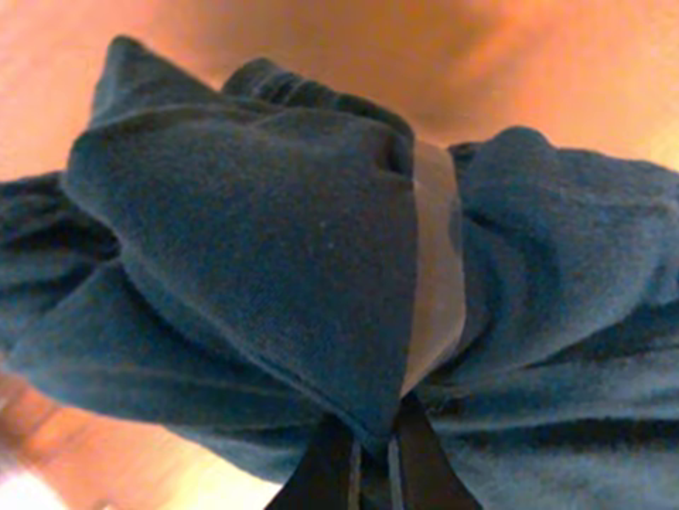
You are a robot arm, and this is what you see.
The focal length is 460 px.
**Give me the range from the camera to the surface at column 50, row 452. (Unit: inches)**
13.3 inches.

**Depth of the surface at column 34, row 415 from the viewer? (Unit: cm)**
33.8 centimeters.

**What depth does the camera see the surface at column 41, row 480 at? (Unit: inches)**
13.4 inches.

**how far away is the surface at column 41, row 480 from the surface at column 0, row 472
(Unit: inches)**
1.0 inches.

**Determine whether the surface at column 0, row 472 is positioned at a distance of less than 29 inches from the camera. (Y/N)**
Y.

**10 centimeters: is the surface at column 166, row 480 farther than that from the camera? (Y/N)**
Y.

